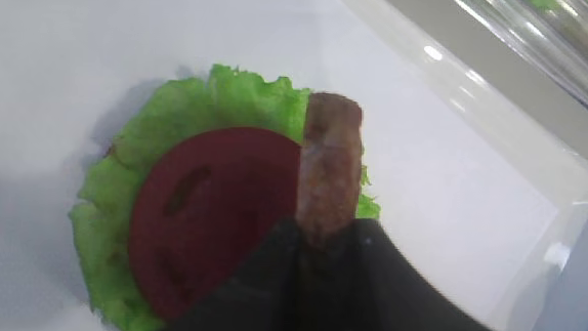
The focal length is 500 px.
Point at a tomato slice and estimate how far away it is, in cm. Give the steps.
Position in the image: (215, 195)
Endpoints: (134, 275), (281, 135)
Span in the image = √((281 - 134)² + (275 - 135)²) = 203 px
True span ≈ 7.0 cm
Depth = focal length × true span / span in the image = 500 × 7.0 / 203 = 17.2 cm
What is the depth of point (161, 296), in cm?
17.4
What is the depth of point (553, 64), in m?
0.23
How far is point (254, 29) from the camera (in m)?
0.22
